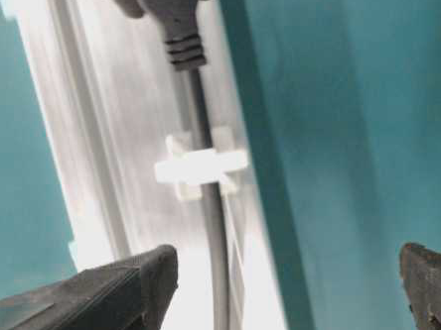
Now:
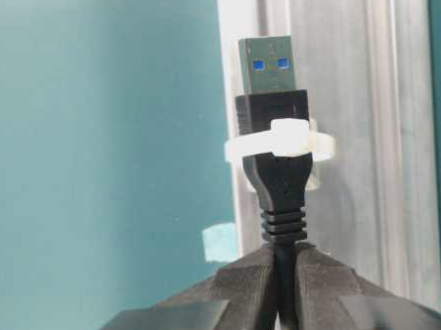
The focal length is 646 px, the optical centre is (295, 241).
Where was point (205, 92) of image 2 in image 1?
out of view
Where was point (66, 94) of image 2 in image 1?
out of view
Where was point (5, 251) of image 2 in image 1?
out of view
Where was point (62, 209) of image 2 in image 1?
out of view
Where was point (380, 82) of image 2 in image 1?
out of view
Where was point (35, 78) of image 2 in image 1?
out of view
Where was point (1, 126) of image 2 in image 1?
out of view
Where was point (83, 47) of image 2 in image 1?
out of view
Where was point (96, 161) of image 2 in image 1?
out of view
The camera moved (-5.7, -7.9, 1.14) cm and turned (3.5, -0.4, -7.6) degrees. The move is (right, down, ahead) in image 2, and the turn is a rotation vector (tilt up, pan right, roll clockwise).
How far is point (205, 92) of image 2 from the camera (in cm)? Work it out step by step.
Match in image 1: out of view, so can't triangulate
Depth by eye: about 20.8 cm
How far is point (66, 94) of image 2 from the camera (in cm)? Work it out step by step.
Match in image 1: out of view, so can't triangulate
Depth by eye: about 20.5 cm
